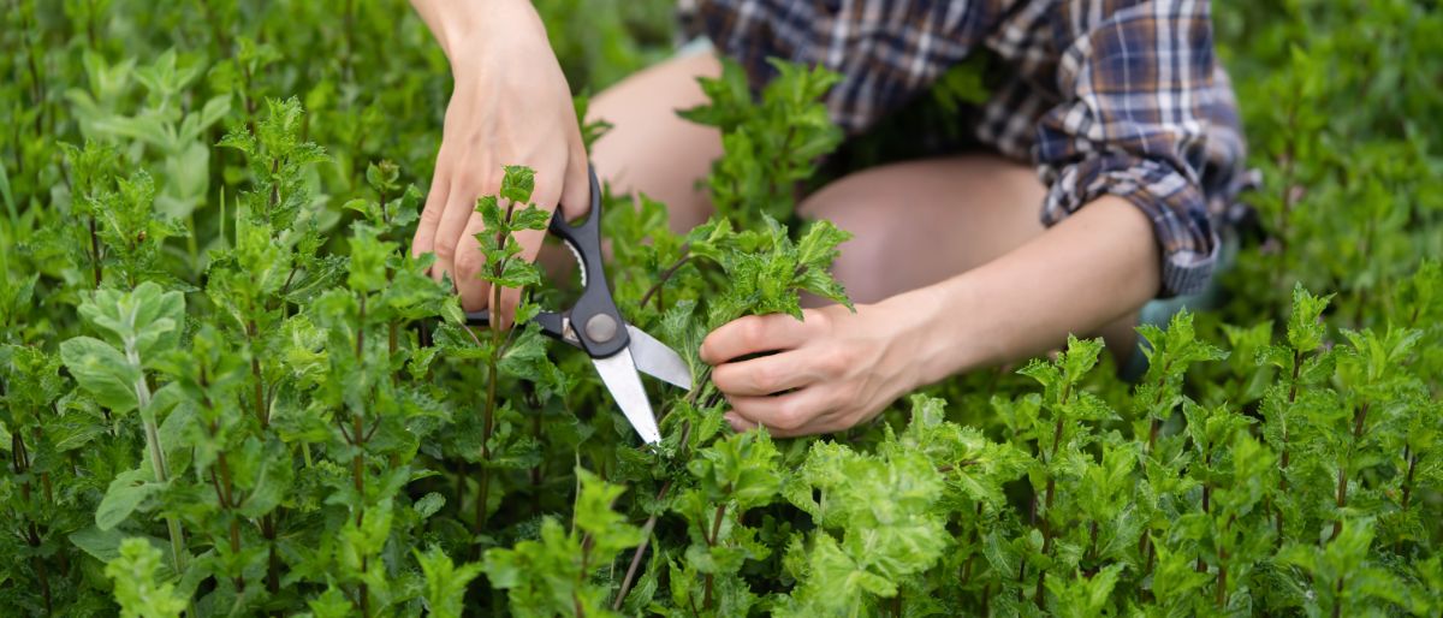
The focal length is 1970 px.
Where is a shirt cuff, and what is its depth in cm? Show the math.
Position in the image: (1153, 201)
Endpoints: (1044, 166), (1217, 256)
Apparent size = √((1217 − 1044)² + (256 − 166)²) = 195 px
Physical size ≈ 12.1 cm
Depth = focal length × physical size / apparent size = 1970 × 12.1 / 195 = 122.2 cm
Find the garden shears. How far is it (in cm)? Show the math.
Position in the image: (605, 327)
Endpoints: (553, 214), (659, 439)
Apparent size = √((659 − 553)² + (439 − 214)²) = 249 px
Physical size ≈ 13.3 cm
Depth = focal length × physical size / apparent size = 1970 × 13.3 / 249 = 105.2 cm
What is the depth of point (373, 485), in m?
0.93
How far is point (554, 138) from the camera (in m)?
1.05
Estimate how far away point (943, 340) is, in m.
1.12
